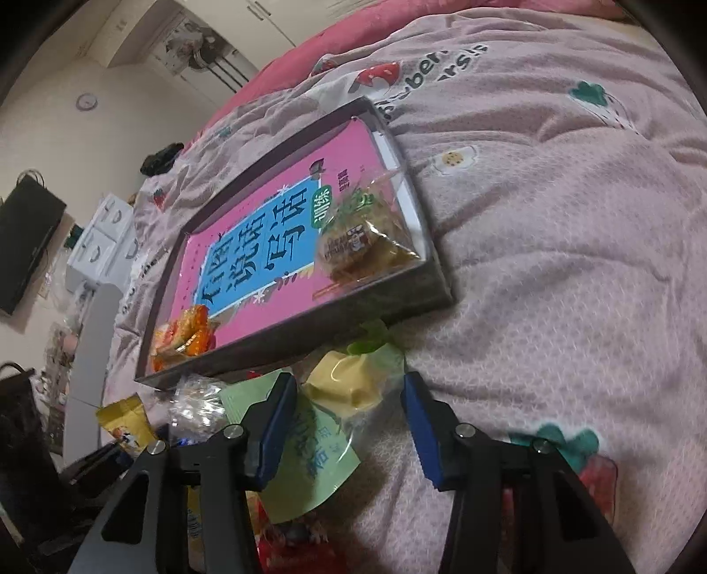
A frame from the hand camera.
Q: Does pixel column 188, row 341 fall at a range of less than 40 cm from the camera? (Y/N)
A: Y
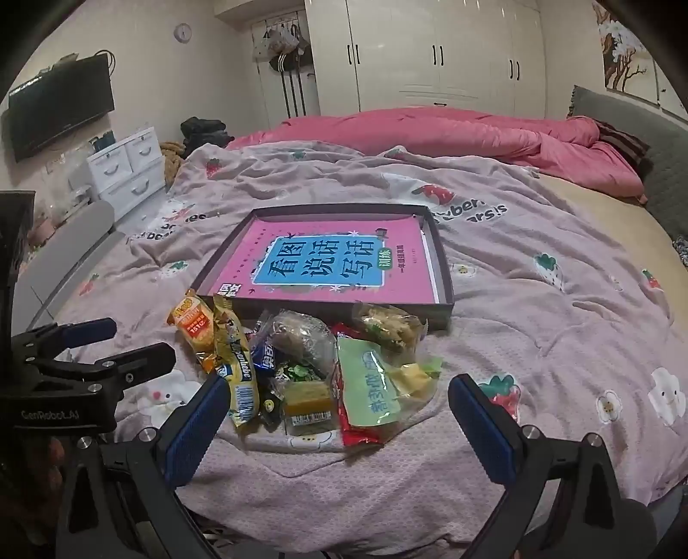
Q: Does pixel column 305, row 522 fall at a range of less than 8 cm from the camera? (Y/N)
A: N
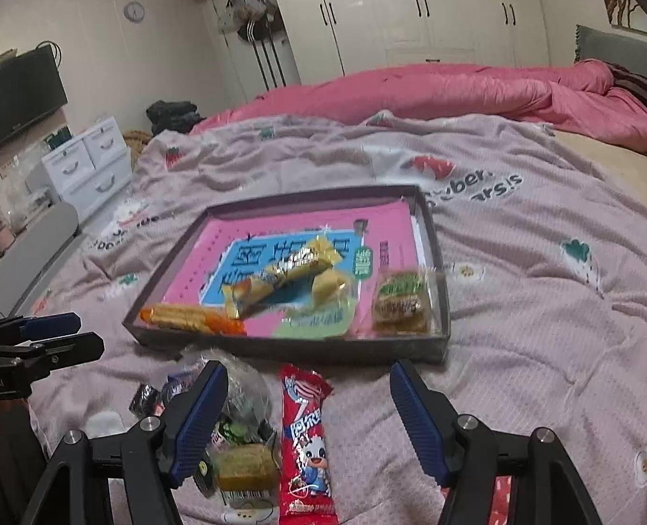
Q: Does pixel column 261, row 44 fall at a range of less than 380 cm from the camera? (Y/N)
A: Y
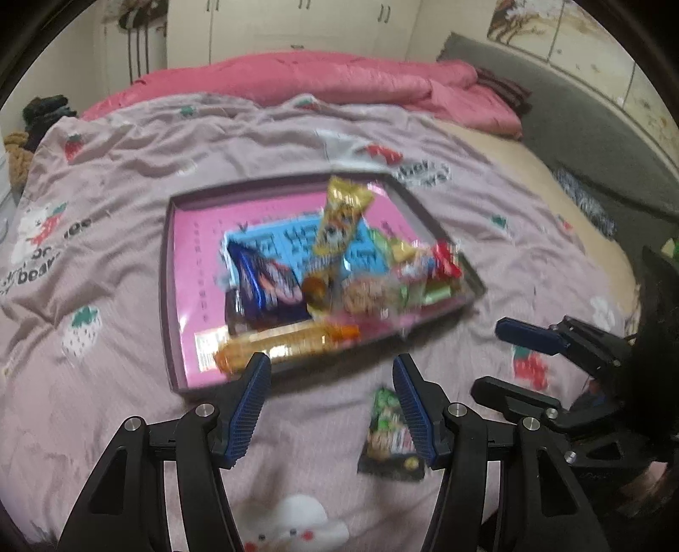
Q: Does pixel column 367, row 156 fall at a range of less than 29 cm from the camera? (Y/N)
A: N
